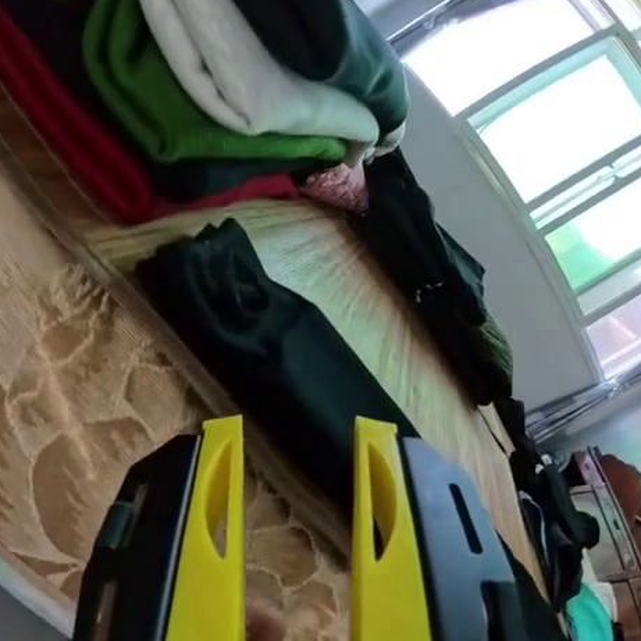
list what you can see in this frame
Yellow-tipped gripper jaws, stacked and loose clothes, a woven straw-like mat, tan patterned fabric and a window.
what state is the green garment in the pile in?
folded and stacked
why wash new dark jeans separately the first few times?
Their dye can bleed and stain lighter clothes in the same load.
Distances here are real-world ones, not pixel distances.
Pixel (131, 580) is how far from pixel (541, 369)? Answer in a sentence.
It's about 309 centimetres.
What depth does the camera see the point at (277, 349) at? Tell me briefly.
Somewhere near 29 centimetres.
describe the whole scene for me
A tilted view of an indoor room, with garments laid out on a pale woven mat next to tan patterned fabric. The gripper's two jaws point at a dark rolled or folded garment, and a bright paned window is in the upper right.
